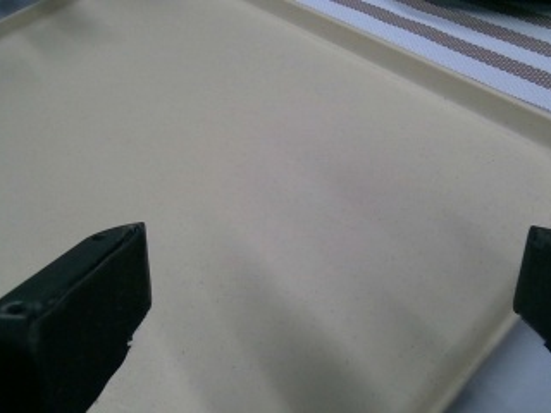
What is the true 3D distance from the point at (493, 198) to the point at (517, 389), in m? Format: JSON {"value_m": 0.070}
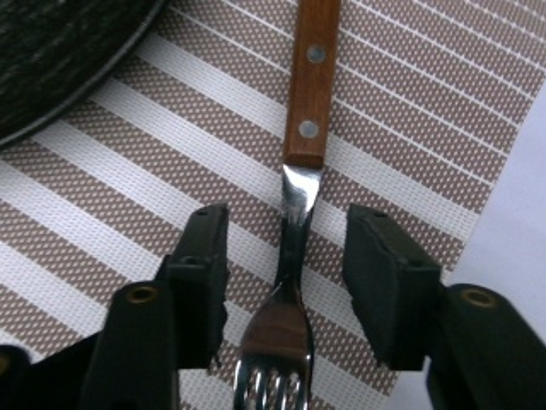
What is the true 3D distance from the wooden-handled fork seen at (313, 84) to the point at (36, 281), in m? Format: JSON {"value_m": 0.112}
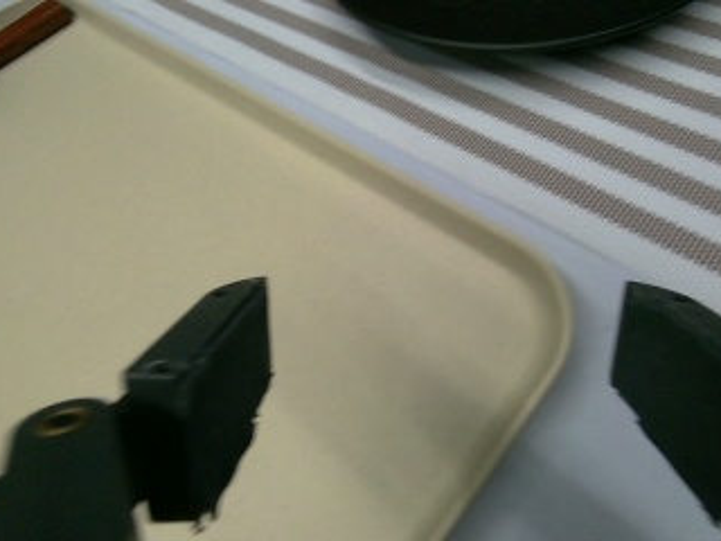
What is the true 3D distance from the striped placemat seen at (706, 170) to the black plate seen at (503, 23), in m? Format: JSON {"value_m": 0.106}
